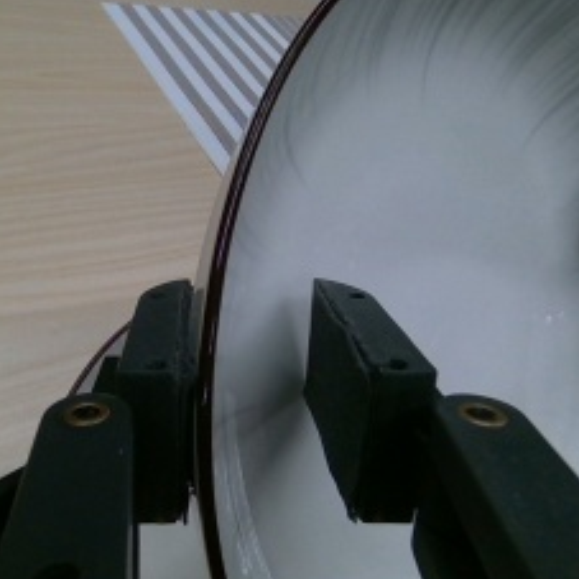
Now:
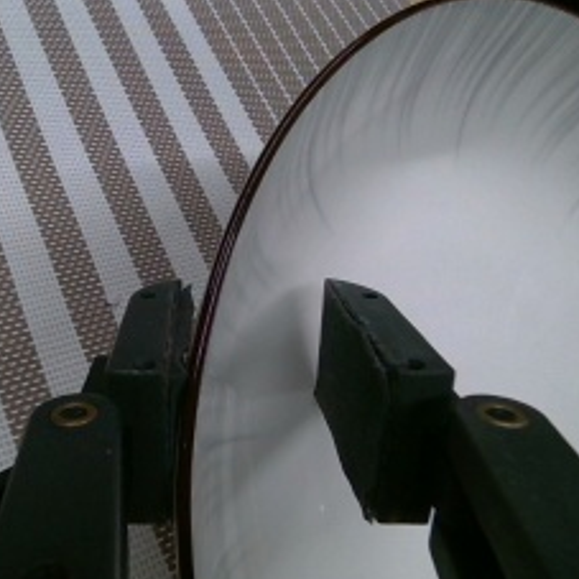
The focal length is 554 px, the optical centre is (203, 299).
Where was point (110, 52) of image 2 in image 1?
[267, 64]
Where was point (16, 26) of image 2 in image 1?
[227, 55]
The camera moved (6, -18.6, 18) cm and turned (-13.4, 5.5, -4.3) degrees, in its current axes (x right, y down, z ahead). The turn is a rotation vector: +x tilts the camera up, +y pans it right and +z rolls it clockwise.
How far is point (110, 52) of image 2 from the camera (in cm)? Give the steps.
In image 1: (267, 64)
Lens distortion: small
Corrected for the turn = (267, 64) rotated by (13.4, -5.5, 4.3) degrees = (244, -102)
Parallax in y = -102 - 52 = -154 px
Pixels from centre = -102 - 299 = -401 px
Depth = (focal length * move down - pixels from centre * move ahead) / parallax = (554 * (-18.6) - (-401) * 18) / (-154) = (-10304.4 - (-7218)) / (-154) = -3086.4 / (-154) = 20.0 cm
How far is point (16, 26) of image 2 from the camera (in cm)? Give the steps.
In image 1: (227, 55)
Lens distortion: small
Corrected for the turn = (227, 55) rotated by (13.4, -5.5, 4.3) degrees = (199, -120)
Parallax in x = 199 - 16 = 183 px
Pixels from centre = 199 - 203 = -4 px
Depth = (focal length * move right - pixels from centre * move ahead) / parallax = (554 * 6 - (-4) * 18) / 183 = (3324 - (-72)) / 183 = 3396 / 183 = 18.6 cm
